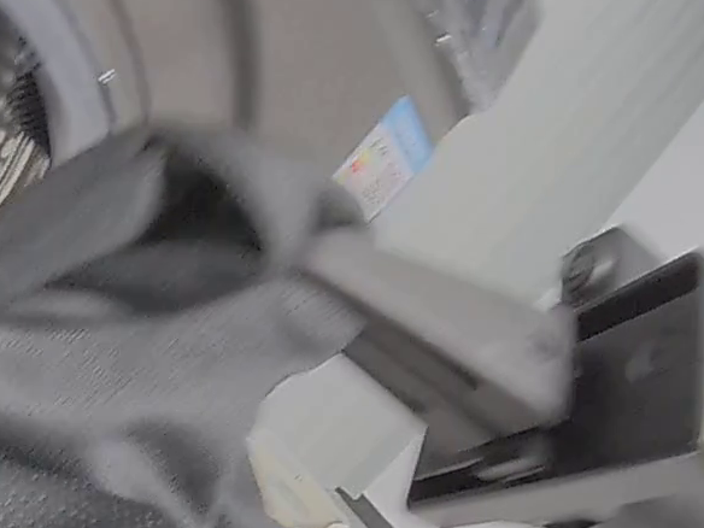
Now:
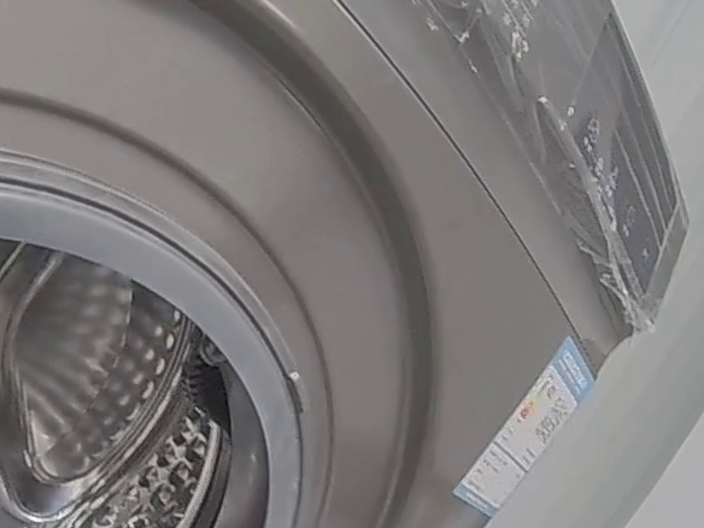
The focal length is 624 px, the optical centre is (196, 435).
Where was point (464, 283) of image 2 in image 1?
[295, 14]
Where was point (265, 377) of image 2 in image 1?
[85, 78]
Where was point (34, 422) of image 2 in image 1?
out of view
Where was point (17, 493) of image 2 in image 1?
out of view
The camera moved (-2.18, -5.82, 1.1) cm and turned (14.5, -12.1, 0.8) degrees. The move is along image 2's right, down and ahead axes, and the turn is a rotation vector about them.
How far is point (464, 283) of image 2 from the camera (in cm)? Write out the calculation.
In image 1: (295, 14)
Lens distortion: too large to triangulate
Depth by eye ~ 26.7 cm
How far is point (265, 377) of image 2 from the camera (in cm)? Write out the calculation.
In image 1: (85, 78)
Lens distortion: too large to triangulate
Depth by eye ~ 25.2 cm
